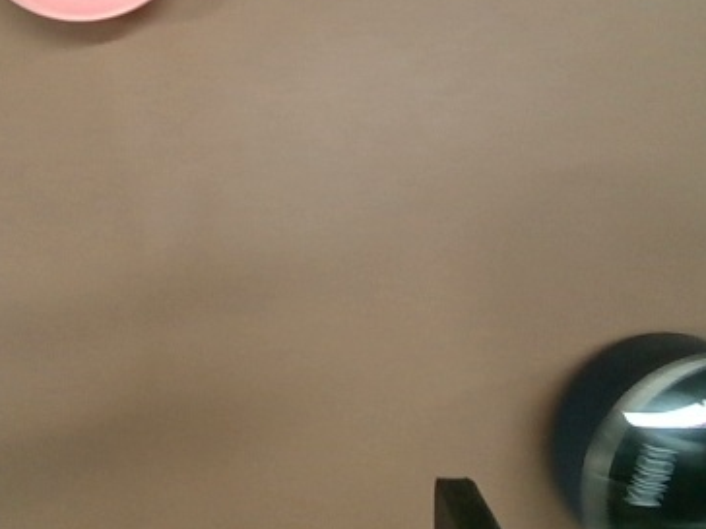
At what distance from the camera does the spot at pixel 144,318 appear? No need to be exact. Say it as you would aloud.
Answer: Fifty-one centimetres
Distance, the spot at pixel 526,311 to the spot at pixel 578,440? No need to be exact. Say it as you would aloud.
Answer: Nine centimetres
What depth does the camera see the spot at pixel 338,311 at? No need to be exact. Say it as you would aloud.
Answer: Fifty-two centimetres
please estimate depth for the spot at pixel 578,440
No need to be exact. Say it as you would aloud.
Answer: Fifty centimetres
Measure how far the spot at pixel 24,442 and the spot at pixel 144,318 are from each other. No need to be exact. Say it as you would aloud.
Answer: Twelve centimetres
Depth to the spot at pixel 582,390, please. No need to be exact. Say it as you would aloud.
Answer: Fifty-three centimetres
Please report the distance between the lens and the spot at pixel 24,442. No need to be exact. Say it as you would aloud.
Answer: Fifty-one centimetres
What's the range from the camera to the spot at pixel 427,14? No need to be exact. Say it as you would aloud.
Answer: Fifty-one centimetres
